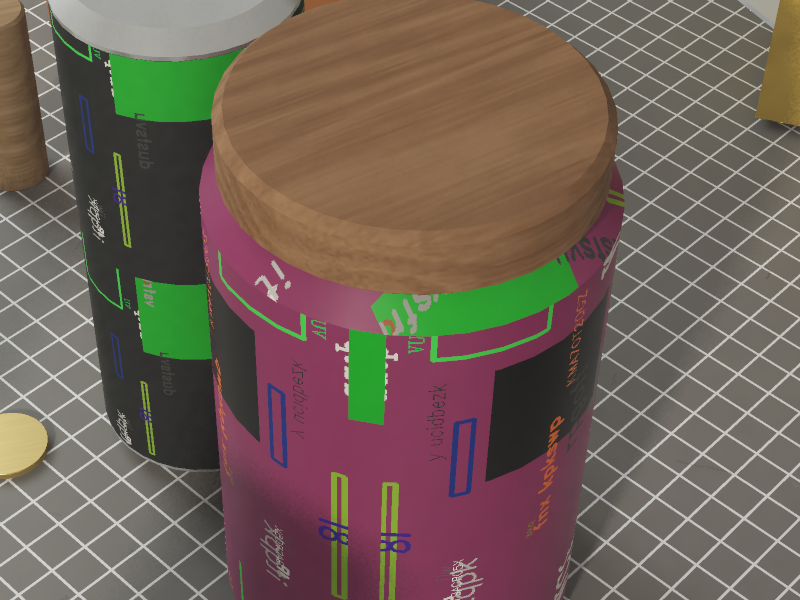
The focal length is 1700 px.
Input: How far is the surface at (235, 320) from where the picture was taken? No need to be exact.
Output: 32 centimetres
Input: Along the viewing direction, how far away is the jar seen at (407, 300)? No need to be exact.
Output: 30 centimetres
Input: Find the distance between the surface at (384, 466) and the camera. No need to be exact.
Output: 32 centimetres
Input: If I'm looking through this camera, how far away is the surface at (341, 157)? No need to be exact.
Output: 30 centimetres
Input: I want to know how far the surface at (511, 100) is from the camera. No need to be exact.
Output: 31 centimetres
